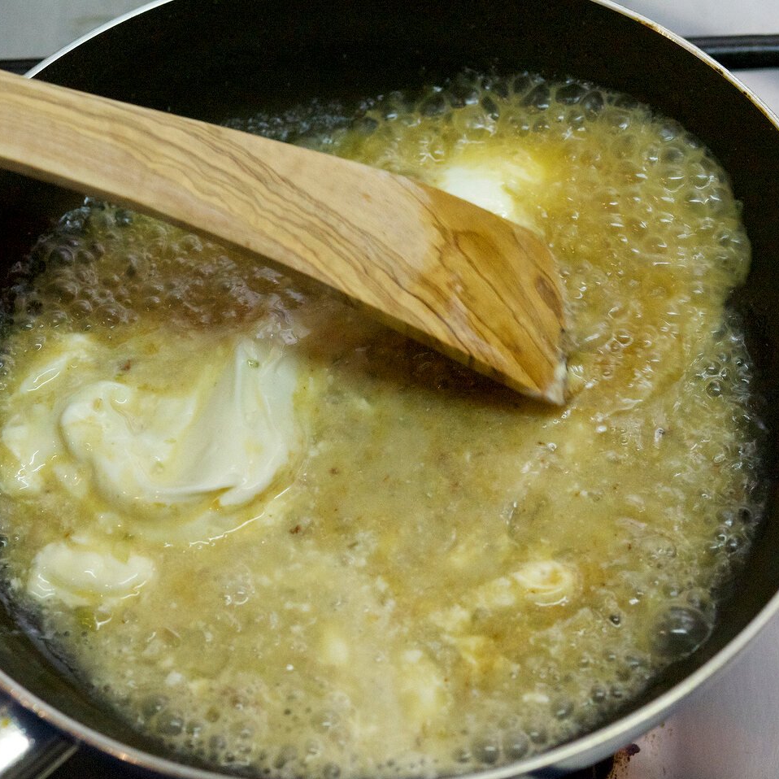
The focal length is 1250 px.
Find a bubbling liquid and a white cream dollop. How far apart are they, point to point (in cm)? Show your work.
Bubbling liquid: pixel (383, 462), depth ≈ 32.7 cm
White cream dollop: pixel (188, 431), depth ≈ 32.5 cm
Gap in the image plane ≈ 5.1 cm
Depth gap = 32.7 − 32.5 = 0.2 cm
Total distance = √(gap in the image plane² + depth gap²) = √(5.1² + 0.2²) = 5.1 cm
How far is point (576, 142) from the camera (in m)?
0.371
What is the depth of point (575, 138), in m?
0.371
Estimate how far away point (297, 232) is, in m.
0.305
